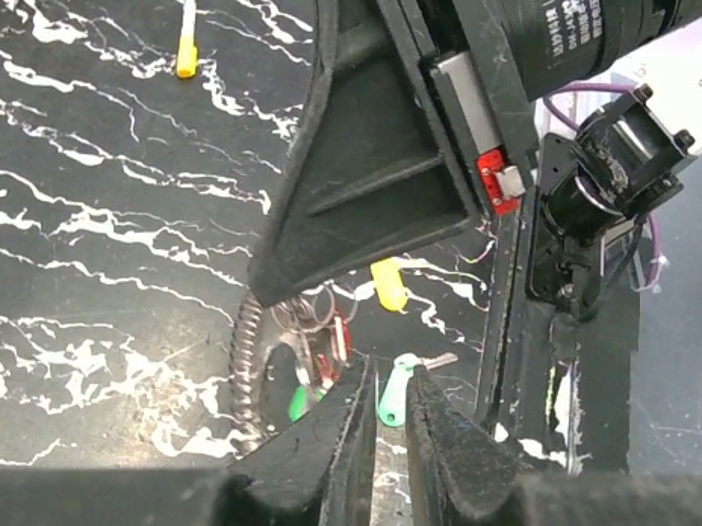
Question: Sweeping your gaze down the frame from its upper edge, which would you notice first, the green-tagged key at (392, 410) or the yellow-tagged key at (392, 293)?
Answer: the yellow-tagged key

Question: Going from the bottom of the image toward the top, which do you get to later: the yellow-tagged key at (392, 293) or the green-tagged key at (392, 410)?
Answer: the yellow-tagged key

